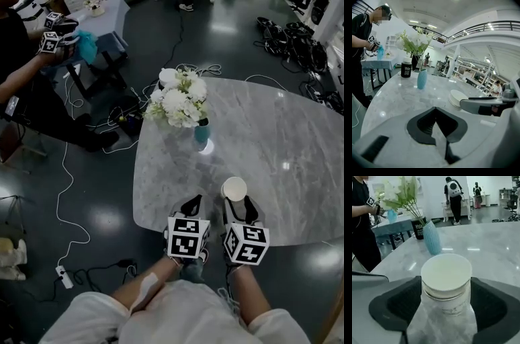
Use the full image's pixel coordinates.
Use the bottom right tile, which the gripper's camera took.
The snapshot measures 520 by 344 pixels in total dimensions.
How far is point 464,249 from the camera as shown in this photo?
0.34 m

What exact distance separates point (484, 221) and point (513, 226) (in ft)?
8.40

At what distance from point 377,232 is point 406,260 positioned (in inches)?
49.78

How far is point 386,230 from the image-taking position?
1218mm

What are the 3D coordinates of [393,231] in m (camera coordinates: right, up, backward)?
(-0.612, 0.377, -1.207)

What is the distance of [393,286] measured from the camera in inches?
3.16

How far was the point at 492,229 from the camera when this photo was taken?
410 mm

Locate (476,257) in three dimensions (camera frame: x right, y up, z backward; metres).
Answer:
(0.134, 0.006, -0.291)

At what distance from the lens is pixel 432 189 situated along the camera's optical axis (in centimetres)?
274.2

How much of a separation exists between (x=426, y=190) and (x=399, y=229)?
106.93 inches

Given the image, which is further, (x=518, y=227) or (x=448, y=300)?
(x=518, y=227)

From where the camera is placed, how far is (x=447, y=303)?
0.415 feet

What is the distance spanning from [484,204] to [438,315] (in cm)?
541.1

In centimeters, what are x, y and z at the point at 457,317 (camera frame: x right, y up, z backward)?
(3.9, -11.4, -17.2)

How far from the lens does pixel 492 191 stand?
3.31 metres

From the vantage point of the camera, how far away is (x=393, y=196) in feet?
0.67

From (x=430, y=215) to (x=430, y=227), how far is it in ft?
11.60

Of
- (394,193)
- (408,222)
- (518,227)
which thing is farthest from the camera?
(408,222)

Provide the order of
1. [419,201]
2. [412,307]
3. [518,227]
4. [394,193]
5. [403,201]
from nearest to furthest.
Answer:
1. [412,307]
2. [394,193]
3. [403,201]
4. [518,227]
5. [419,201]

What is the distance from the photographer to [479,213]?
3.23 meters

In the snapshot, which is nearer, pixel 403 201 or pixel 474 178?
pixel 403 201

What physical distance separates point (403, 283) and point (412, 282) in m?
0.01

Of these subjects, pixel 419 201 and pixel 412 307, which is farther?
pixel 419 201
